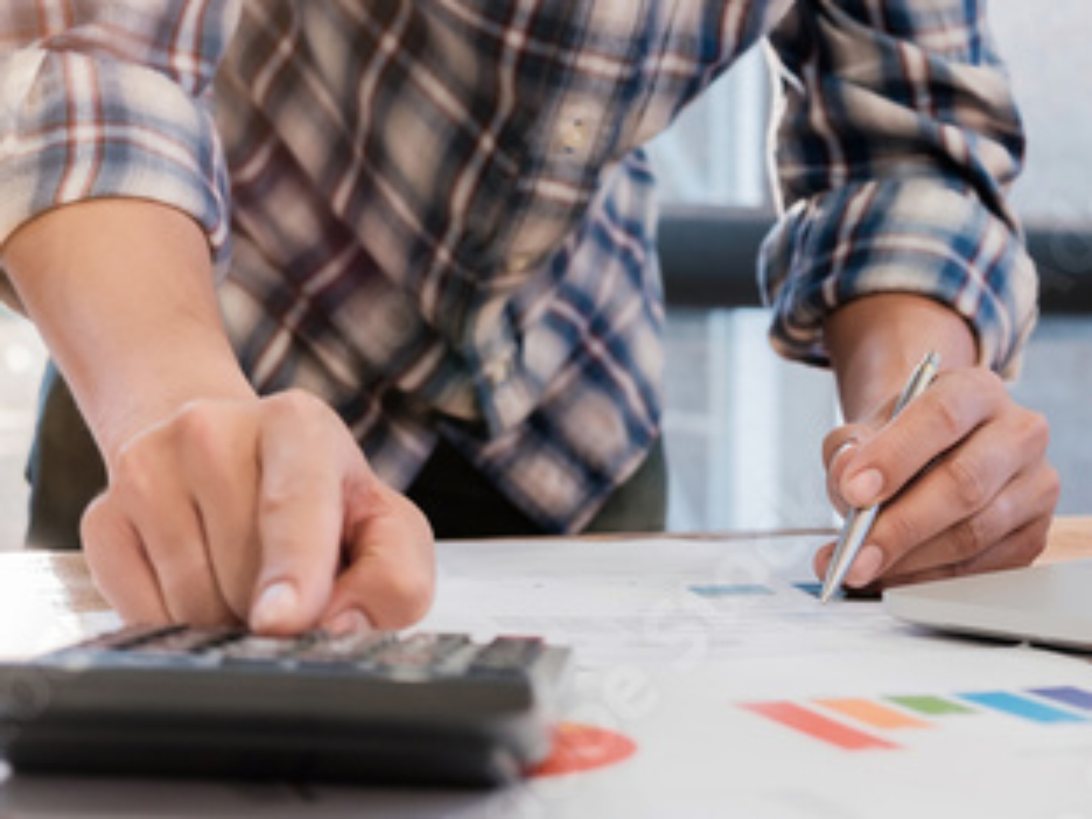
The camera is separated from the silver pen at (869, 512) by 1.097 m.
